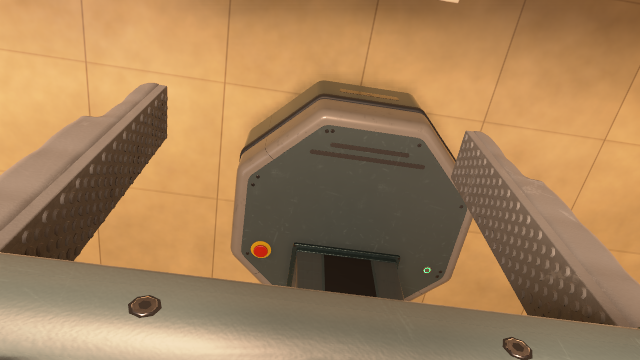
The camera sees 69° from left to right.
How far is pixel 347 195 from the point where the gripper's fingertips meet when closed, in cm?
83.6

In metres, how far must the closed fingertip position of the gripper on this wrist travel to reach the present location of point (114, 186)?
0.088

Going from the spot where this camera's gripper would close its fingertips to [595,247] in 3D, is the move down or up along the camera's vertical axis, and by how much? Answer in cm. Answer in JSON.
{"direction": "down", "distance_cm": 3.9}

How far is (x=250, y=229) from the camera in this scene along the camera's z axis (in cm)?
107.8

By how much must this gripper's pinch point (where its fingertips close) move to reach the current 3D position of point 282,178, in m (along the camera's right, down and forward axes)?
(-0.079, 0.017, 0.811)

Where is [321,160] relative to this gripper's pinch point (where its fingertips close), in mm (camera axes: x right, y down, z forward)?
(5, -21, 791)

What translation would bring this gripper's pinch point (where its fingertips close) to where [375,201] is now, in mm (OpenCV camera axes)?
(125, 68, 839)

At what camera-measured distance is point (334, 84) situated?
1.127 meters

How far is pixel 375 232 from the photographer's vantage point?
3.560ft

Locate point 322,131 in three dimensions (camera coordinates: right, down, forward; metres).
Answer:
(0.005, -0.100, 0.968)

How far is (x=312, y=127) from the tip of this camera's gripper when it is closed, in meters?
0.763

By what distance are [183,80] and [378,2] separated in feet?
1.683

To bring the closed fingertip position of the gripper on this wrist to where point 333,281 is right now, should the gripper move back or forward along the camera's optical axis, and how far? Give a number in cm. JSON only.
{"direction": "forward", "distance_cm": 80.2}

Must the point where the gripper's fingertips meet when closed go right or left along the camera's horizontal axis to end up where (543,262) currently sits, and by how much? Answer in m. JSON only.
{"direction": "right", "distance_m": 0.065}

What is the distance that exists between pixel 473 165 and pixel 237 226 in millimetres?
928

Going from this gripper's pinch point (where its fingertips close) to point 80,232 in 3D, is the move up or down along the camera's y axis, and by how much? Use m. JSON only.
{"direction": "down", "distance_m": 0.035}

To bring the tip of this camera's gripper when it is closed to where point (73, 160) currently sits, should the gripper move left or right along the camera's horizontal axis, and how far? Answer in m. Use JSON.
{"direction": "left", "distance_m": 0.065}

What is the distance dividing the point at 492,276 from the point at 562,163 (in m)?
0.415

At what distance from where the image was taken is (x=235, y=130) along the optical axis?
124.2 centimetres

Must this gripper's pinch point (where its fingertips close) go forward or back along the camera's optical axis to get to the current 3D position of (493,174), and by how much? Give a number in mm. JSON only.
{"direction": "back", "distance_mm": 34}
